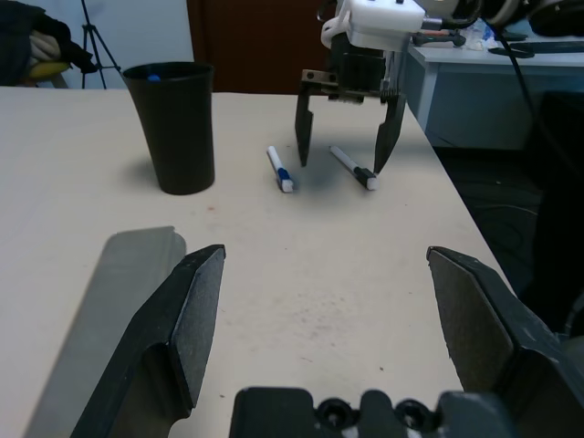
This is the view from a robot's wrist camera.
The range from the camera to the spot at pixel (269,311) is 0.238 meters.
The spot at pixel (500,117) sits 1.938 meters from the camera.
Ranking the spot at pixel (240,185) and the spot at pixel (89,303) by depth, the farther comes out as the spot at pixel (240,185).
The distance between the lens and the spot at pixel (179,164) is 0.344 meters.
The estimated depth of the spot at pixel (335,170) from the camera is 0.414 meters.
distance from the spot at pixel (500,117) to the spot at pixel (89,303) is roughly 2.218 meters
